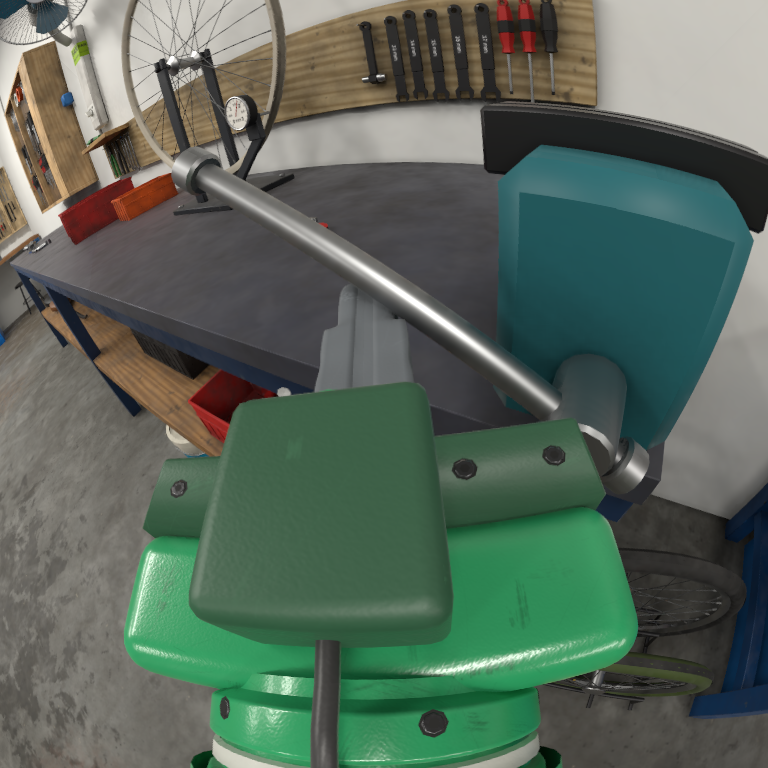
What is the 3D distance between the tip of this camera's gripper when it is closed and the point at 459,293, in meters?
0.186

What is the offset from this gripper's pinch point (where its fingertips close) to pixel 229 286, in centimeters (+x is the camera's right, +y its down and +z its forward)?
(-17.3, -8.2, 25.2)

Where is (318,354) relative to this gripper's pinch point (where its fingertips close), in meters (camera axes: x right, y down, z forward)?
(-0.045, 0.008, 0.132)

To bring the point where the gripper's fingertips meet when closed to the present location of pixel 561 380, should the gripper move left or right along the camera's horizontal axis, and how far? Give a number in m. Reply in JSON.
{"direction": "right", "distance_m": 0.069}

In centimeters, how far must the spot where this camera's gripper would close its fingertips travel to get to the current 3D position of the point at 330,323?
16.6

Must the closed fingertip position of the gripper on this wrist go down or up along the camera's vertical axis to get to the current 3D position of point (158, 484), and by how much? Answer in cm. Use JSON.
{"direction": "down", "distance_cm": 5.3}

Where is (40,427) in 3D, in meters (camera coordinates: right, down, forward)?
(-2.162, 0.274, 1.709)

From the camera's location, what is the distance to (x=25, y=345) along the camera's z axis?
2.744 m

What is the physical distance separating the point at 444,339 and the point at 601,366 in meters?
0.059

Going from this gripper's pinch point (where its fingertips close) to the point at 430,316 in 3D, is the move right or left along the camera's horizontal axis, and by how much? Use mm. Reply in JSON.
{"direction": "right", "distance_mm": 20}

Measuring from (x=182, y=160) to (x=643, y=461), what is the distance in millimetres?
212

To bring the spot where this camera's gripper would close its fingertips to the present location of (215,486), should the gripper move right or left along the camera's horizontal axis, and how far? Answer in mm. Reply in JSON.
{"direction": "left", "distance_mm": 18}

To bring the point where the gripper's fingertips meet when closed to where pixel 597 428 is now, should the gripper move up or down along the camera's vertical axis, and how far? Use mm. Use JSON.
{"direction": "down", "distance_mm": 44}

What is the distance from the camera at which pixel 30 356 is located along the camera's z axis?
2.504 metres

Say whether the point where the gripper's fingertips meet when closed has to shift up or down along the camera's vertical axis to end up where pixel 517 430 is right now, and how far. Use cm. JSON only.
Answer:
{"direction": "down", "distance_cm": 4.0}

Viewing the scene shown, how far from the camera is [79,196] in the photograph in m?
1.779

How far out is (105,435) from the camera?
156.1cm

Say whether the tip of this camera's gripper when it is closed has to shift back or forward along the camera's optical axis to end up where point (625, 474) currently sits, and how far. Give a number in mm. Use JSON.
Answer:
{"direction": "back", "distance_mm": 44}

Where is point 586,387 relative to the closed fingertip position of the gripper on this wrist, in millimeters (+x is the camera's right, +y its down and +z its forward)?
(73, 31, -39)
